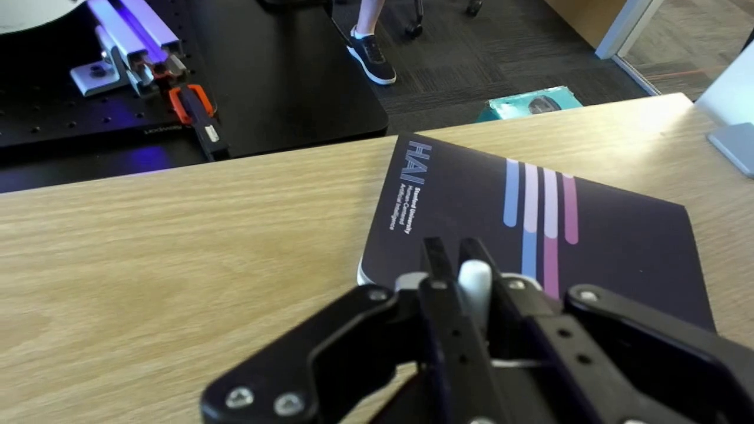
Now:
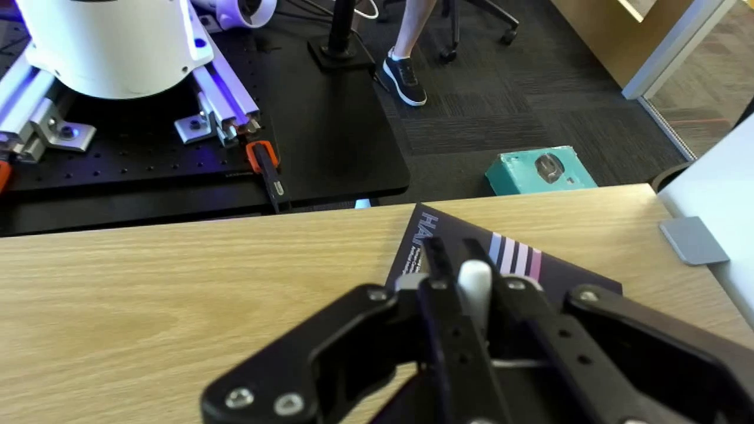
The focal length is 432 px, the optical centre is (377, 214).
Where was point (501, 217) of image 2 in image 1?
[512, 142]
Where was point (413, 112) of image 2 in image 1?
[384, 90]
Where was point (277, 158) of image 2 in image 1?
[213, 104]
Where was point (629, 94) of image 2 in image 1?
[603, 54]
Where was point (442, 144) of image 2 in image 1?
[418, 121]
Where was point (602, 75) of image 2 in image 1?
[574, 38]
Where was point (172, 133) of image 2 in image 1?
[67, 85]
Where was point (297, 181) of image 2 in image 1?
[242, 133]
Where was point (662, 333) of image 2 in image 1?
on the gripper
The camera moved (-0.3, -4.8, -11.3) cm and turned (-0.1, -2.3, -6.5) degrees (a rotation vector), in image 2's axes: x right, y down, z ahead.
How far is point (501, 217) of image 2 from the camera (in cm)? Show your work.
Match in image 1: (512, 142)
Lens distortion: small
With the camera's turn undone = (512, 142) rotated by (0.1, 2.3, 6.5) degrees = (539, 157)
Disparity in y = 157 - 217 = -60 px
Pixels from centre = 157 - 214 = -57 px
Depth = (focal length * move down - pixels from centre * move ahead) / disparity = (432 * (-4.8) - (-57) * (-11.3)) / (-60) = (-2073.6 - 644.1) / (-60) = -2717.7 / (-60) = 45.3 cm
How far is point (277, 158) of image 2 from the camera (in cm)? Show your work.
Match in image 1: (213, 104)
Lens distortion: small
With the camera's turn undone = (213, 104) rotated by (0.1, 2.3, 6.5) degrees = (246, 88)
Disparity in y = 88 - 158 = -70 px
Pixels from centre = 88 - 214 = -126 px
Depth = (focal length * move down - pixels from centre * move ahead) / disparity = (432 * (-4.8) - (-126) * (-11.3)) / (-70) = (-2073.6 - 1423.8) / (-70) = -3497.4 / (-70) = 50.0 cm
